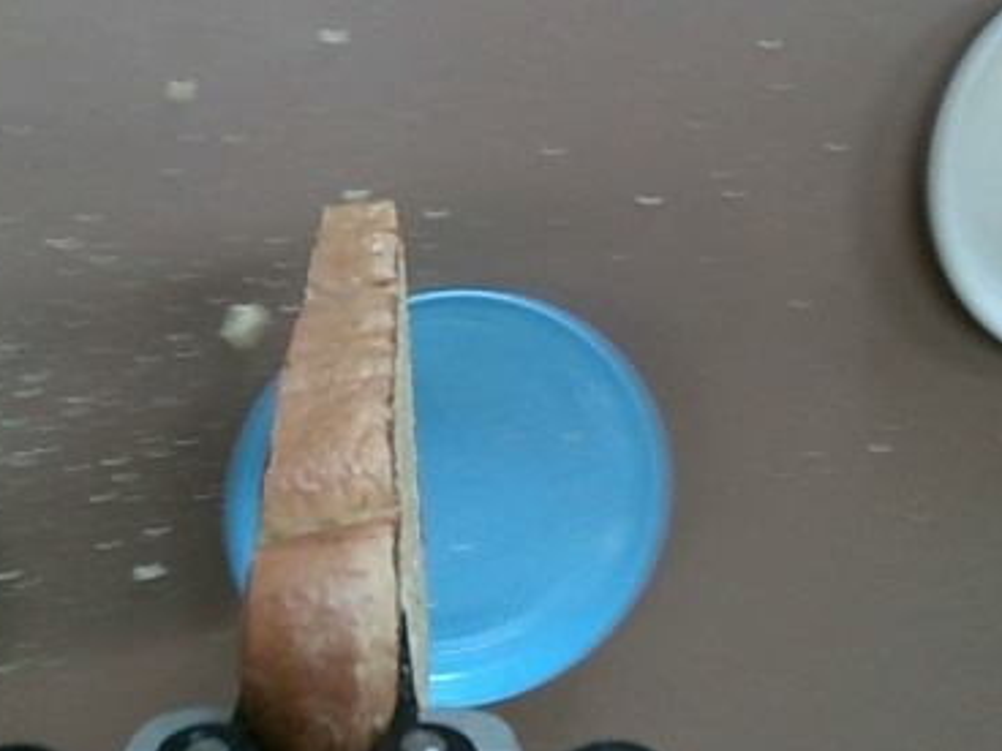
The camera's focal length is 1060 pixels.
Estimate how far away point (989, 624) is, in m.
0.559
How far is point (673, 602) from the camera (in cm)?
52.4
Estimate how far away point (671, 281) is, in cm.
49.7
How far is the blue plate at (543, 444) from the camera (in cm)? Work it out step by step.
True span: about 17.8 cm
Opposite edges: (534, 300), (555, 675)
Apparent span = sqrt((555 - 534)^2 + (675 - 300)^2) = 376 px
Depth = focal length * true span / apparent span = 1060 * 17.8 / 376 = 50.2 cm
